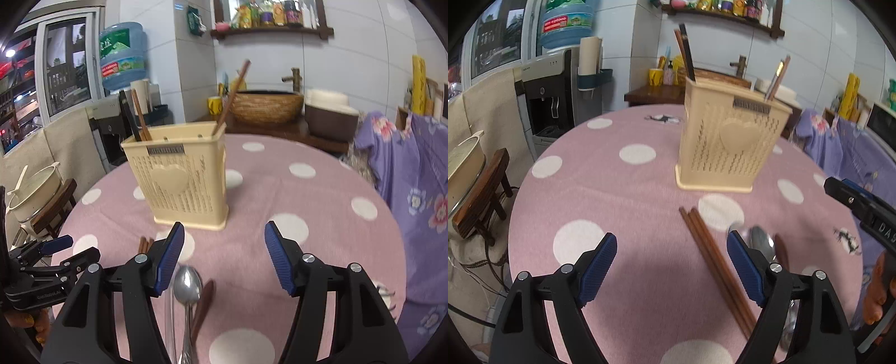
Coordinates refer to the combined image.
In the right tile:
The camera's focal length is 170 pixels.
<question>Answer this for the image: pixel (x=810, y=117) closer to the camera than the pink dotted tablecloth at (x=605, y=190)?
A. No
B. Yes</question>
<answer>A.</answer>
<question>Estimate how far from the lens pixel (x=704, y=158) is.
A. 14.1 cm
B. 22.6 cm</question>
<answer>B.</answer>
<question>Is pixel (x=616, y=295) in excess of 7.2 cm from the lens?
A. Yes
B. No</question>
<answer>A.</answer>
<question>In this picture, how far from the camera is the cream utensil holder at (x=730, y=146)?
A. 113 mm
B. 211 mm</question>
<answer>B.</answer>
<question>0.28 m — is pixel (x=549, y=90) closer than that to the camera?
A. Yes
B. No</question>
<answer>B.</answer>
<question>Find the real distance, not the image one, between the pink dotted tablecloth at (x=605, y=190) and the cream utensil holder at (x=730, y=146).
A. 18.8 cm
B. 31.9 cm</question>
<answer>A.</answer>
